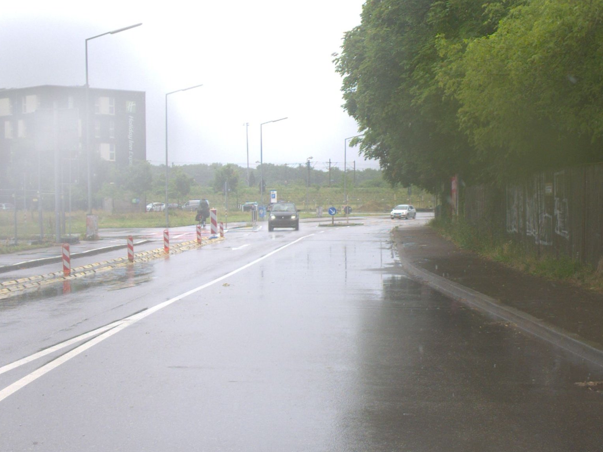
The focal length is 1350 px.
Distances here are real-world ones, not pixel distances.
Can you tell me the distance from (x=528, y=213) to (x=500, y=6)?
935cm

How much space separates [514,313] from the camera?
1845 centimetres

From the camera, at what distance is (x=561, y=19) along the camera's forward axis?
1430 centimetres

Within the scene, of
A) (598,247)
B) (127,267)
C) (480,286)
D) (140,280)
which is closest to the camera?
(480,286)

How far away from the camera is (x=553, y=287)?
71.7 feet

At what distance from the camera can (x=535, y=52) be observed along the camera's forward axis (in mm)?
15058

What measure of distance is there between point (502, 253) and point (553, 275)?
7.58 m

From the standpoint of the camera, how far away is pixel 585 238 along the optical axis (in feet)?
82.8

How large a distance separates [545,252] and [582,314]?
10766 millimetres

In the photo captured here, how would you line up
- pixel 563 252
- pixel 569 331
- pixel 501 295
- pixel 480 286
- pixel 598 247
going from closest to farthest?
1. pixel 569 331
2. pixel 501 295
3. pixel 480 286
4. pixel 598 247
5. pixel 563 252

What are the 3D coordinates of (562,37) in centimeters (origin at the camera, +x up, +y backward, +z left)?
(199, -1430, -277)

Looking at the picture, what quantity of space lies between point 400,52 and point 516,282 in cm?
526

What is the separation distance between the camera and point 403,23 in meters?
28.2

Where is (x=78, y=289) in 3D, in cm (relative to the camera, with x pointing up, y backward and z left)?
(-134, -2865, 475)

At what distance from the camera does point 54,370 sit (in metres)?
12.0

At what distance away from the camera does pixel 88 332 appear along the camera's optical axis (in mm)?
15639

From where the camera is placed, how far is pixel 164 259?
39.4 m

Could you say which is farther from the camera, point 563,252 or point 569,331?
point 563,252

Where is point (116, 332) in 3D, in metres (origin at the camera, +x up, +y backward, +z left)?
(-1.22, -15.52, 2.14)

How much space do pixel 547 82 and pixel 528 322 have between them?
333cm

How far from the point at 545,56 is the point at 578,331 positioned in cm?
307

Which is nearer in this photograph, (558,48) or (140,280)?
(558,48)
